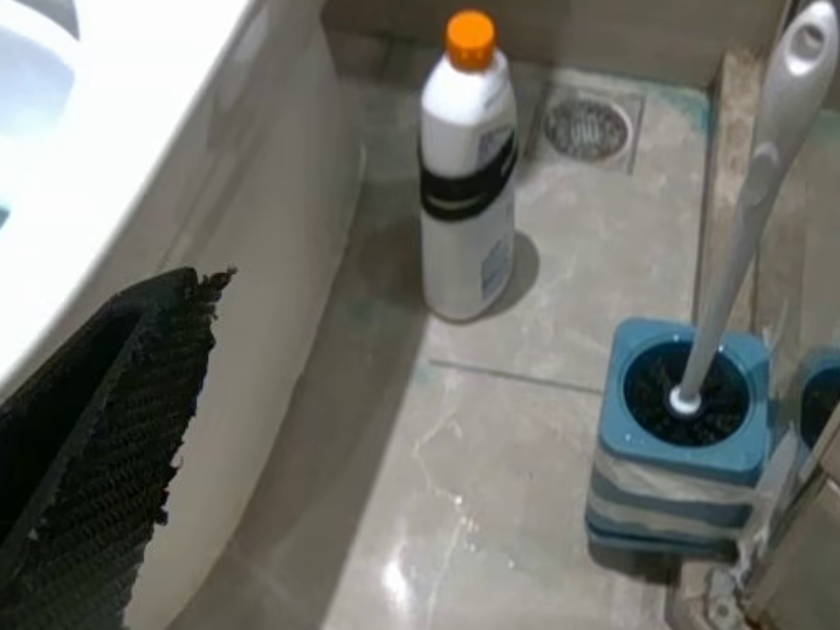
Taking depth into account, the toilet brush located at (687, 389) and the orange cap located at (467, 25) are 270 mm apart.
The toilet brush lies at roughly 636 mm from the camera.
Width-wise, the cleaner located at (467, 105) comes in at 66 mm.
